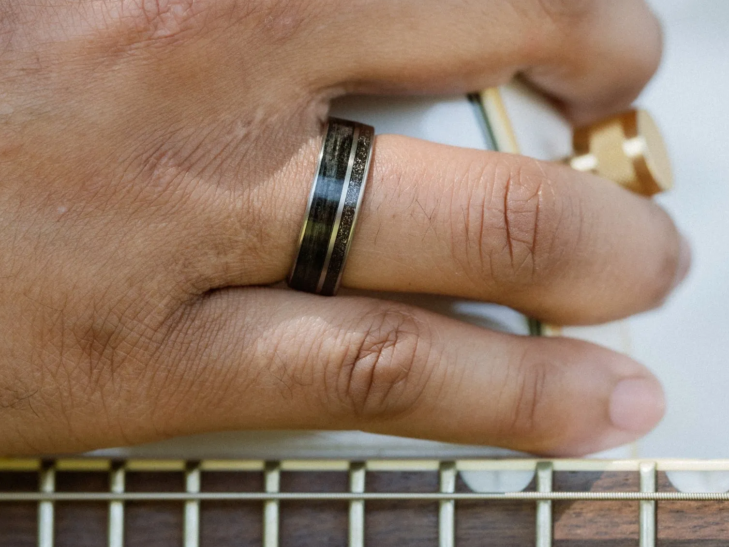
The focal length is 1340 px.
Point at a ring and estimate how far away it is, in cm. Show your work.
Pixel: (333, 206)
Endpoints: (311, 292), (354, 121)
Apparent size = sqrt((354 - 311)^2 + (292 - 121)^2) = 176 px
Real size ≈ 2.1 cm
Distance = focal length * real size / apparent size = 1340 * 2.1 / 176 = 16.0 cm
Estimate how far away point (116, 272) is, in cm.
16.2
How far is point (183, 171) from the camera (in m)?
0.162
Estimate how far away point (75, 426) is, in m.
0.166
